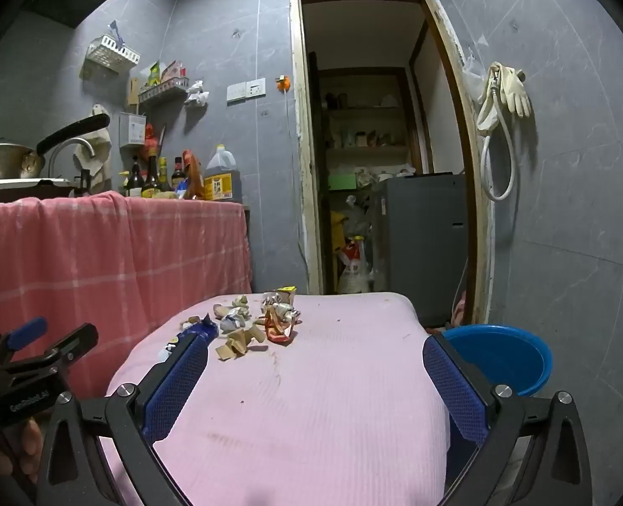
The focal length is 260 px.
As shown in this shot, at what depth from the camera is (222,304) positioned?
51.7 cm

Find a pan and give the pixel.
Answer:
(7, 160)

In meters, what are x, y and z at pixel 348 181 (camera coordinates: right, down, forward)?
(0.297, -0.575, 2.006)

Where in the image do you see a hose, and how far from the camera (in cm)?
(499, 108), 63.2 cm

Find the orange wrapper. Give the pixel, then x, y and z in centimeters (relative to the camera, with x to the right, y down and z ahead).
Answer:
[278,327], at (-4.4, 9.8, 32.7)

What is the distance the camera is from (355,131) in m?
2.103

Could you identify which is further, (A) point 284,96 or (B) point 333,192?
(B) point 333,192

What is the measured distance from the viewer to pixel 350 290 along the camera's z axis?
1.877 meters

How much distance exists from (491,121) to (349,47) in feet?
5.304

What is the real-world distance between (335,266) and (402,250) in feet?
2.332

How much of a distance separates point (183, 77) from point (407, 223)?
132.1cm

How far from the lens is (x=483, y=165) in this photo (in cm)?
70.8

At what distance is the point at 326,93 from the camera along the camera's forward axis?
208.0cm

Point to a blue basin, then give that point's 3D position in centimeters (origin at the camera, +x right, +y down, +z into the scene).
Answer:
[503, 356], at (43.1, 22.8, 41.9)

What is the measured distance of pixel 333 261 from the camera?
1.874 m

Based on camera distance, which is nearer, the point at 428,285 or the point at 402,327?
the point at 402,327

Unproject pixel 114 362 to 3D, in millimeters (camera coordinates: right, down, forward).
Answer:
(-324, 177, 299)

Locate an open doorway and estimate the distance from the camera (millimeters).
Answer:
(378, 171), 2127 millimeters

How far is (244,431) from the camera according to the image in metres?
0.176

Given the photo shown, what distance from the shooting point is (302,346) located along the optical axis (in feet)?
1.049

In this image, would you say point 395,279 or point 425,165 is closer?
point 395,279

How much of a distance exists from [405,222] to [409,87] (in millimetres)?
1537

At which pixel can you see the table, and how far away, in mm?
[315,421], 190 mm
